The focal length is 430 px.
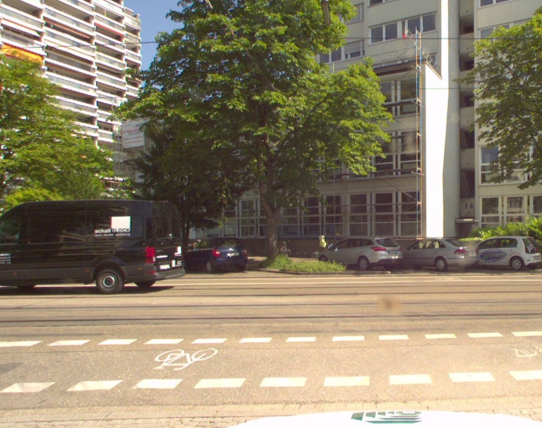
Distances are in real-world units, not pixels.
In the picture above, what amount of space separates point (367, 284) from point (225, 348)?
766 cm

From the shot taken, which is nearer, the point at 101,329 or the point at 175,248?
the point at 101,329

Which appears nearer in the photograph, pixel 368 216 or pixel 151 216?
pixel 151 216

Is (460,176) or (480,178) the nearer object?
(480,178)

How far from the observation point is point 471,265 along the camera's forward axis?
55.5ft

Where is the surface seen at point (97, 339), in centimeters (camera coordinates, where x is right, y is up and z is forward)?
(-263, -200, 768)

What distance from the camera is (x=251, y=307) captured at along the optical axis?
974 cm

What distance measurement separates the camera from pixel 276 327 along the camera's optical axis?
763 cm

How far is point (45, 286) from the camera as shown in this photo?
1336cm

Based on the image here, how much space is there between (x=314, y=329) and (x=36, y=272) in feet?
29.5

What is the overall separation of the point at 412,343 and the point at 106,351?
4.37 metres

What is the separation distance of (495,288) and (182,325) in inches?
320

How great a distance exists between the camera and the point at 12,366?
21.2 ft

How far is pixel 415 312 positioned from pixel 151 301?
655 centimetres

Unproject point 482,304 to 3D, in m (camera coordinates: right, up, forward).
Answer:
(4.50, -1.91, 8.38)

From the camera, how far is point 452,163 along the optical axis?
29402 mm

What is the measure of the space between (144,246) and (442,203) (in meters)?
20.9

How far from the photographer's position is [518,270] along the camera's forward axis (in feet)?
52.2

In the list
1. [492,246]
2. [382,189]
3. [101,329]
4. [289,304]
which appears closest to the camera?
[101,329]

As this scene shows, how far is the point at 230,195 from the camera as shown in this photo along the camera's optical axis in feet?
83.3

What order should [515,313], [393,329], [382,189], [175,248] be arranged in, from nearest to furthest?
[393,329]
[515,313]
[175,248]
[382,189]

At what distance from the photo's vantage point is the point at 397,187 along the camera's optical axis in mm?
25741

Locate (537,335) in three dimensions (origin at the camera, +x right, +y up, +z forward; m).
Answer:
(4.05, -1.82, 5.75)
